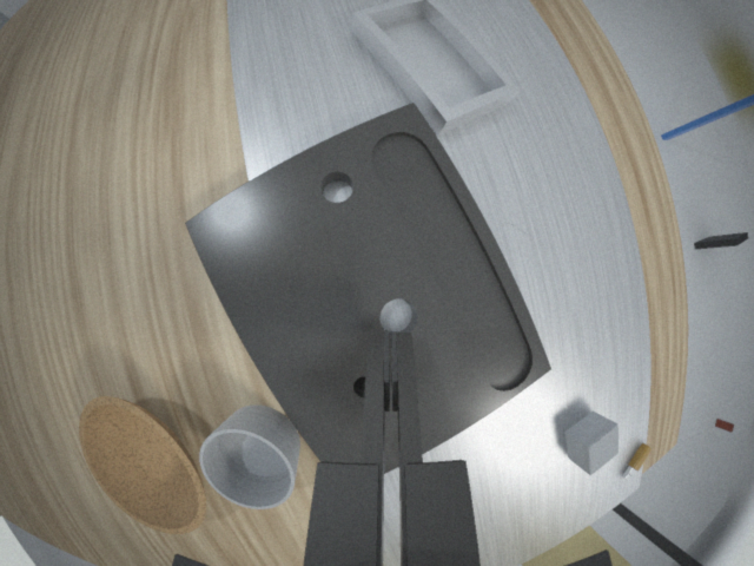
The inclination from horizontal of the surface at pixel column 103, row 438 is 50 deg.
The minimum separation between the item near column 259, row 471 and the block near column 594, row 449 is 17.1cm.
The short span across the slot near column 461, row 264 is 3.0cm.
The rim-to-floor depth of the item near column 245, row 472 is 2.7cm.
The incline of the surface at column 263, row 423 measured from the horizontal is 87 deg.
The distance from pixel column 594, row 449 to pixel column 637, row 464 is 10.9cm.
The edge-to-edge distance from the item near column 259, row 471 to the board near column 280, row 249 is 0.5cm.
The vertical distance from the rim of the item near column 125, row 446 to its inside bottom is 2.6cm.
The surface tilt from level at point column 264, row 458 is 0 deg.
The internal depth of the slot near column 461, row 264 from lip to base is 0.4cm.
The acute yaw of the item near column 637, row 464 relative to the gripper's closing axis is 53 deg.
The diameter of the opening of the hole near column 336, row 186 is 1.6cm.
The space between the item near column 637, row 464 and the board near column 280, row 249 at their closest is 16.6cm.
